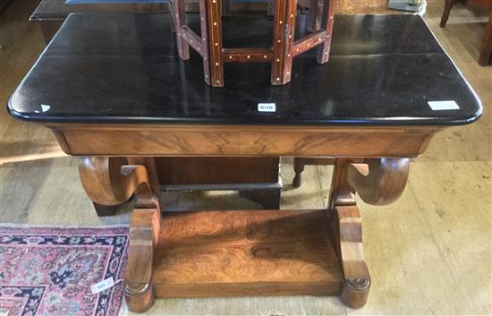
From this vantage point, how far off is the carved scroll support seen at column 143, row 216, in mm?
It's 2065 millimetres away.
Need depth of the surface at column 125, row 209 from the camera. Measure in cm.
233.3 centimetres from the camera.
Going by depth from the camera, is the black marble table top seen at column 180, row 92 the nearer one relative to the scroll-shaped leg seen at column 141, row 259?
yes
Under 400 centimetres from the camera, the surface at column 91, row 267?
yes
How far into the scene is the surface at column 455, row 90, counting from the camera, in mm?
The depth is 1612 millimetres.
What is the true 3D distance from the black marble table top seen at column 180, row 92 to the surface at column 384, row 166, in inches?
I'd say 21.2 inches.
